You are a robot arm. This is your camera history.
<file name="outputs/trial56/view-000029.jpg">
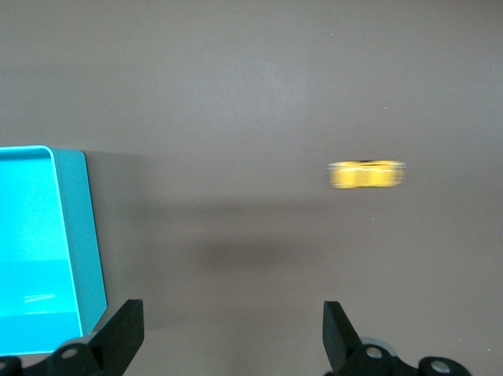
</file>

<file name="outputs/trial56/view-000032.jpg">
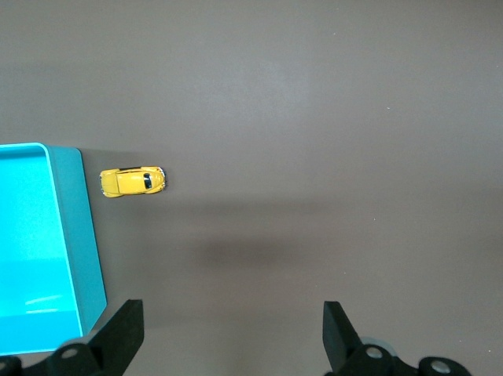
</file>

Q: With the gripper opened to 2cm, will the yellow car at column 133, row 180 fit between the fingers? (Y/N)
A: N
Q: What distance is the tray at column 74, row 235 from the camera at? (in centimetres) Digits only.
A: 46.4
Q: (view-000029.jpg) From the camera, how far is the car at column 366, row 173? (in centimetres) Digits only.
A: 53.5
